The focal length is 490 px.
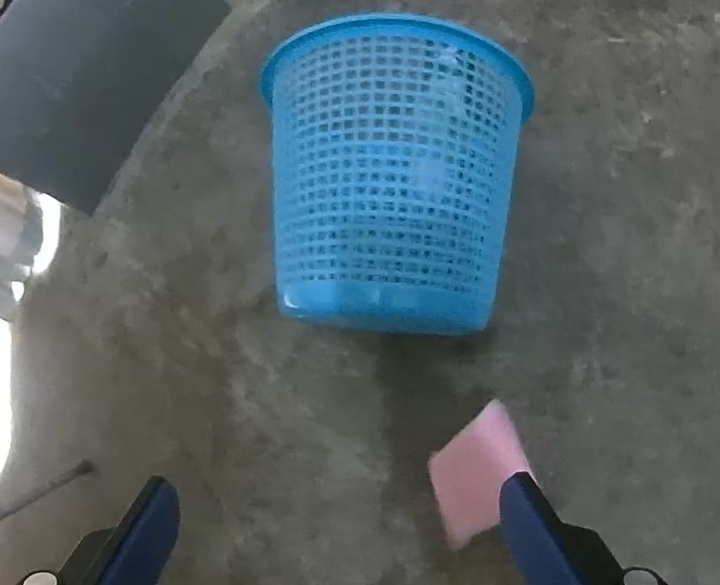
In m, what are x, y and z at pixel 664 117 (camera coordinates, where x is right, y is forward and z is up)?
(0.310, 0.422, 0.192)

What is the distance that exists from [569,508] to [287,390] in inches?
11.77

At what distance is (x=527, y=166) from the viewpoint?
47.2cm

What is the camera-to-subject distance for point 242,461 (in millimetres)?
499

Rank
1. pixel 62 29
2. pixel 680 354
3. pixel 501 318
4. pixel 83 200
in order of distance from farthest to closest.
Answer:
pixel 83 200, pixel 62 29, pixel 501 318, pixel 680 354

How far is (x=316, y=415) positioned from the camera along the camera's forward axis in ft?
1.565

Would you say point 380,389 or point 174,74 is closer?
point 380,389

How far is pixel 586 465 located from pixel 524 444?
56 millimetres

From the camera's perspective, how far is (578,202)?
43.6 cm

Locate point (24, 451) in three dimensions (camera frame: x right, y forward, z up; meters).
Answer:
(-0.622, 0.731, -0.273)

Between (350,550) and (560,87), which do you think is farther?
(560,87)

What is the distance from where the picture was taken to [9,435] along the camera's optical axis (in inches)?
30.69

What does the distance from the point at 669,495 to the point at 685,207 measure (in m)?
0.256

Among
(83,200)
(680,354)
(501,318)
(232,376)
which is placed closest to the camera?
(680,354)

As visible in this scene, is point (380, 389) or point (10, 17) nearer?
point (380, 389)

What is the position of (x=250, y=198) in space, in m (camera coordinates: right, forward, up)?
(-0.143, 0.637, 0.126)

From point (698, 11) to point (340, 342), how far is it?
1.985 feet

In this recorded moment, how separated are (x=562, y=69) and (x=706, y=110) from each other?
168 millimetres

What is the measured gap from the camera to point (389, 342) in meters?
0.472

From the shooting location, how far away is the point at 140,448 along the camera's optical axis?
580 mm

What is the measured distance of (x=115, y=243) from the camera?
767 millimetres

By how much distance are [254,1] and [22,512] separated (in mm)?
1058

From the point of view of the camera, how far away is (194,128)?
764 millimetres
